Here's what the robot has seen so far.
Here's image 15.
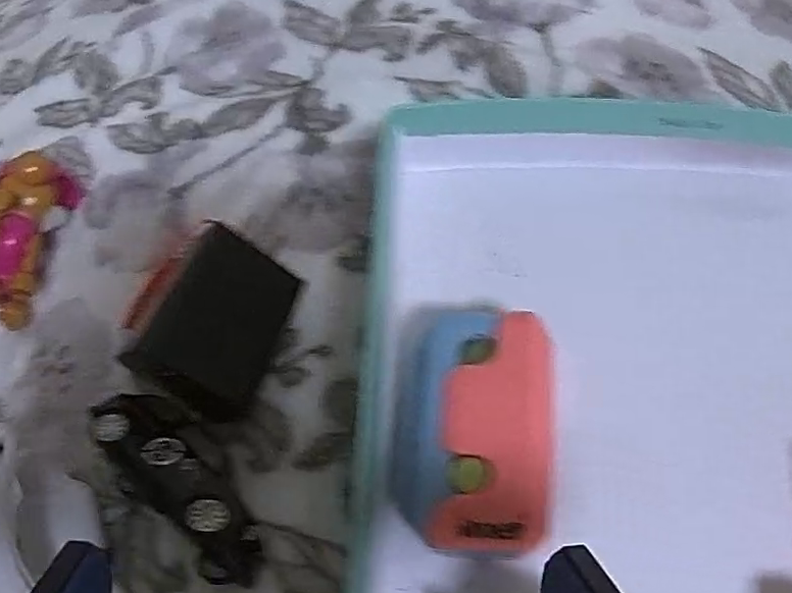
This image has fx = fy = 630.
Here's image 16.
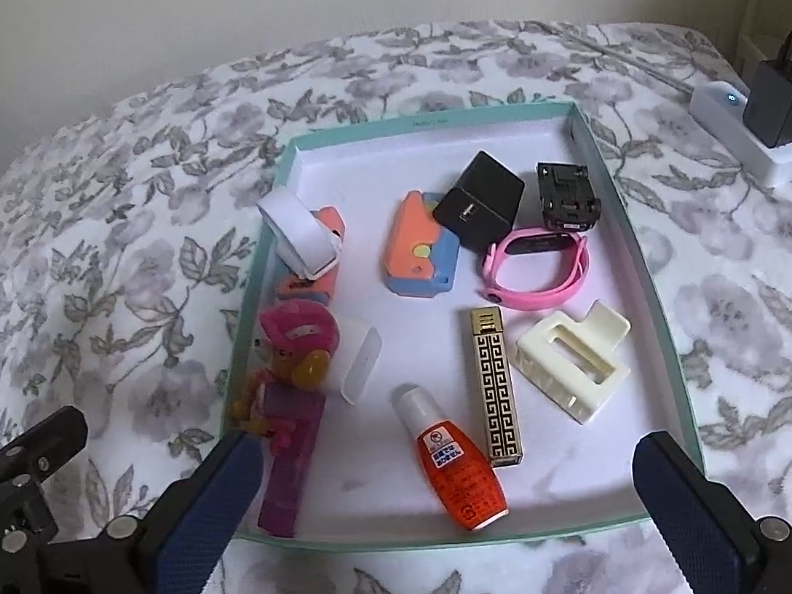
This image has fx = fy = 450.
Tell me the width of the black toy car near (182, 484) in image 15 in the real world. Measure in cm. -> 2.7 centimetres
